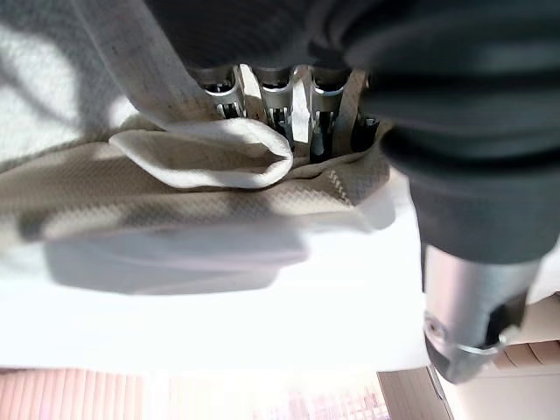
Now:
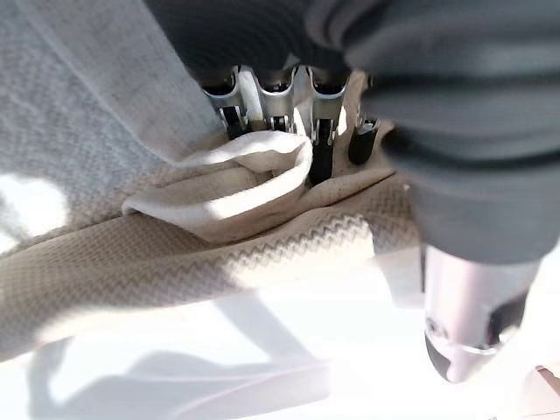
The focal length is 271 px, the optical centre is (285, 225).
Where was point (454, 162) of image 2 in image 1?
on the gripper
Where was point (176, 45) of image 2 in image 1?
on the gripper
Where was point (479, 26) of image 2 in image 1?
on the gripper
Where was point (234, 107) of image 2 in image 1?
on the gripper
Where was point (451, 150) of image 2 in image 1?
on the gripper
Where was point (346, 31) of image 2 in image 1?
on the gripper
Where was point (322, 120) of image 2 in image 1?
on the gripper
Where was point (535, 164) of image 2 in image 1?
on the gripper
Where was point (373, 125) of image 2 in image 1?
on the gripper
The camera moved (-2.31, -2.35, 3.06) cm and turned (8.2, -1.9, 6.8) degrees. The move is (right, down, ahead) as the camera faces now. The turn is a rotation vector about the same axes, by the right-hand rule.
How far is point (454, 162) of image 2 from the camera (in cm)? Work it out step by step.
Match in image 1: it moves with the camera, so can't triangulate
Depth by eye ≈ 5.4 cm
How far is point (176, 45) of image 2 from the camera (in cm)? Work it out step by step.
Match in image 1: it moves with the camera, so can't triangulate
Depth by eye ≈ 7.0 cm
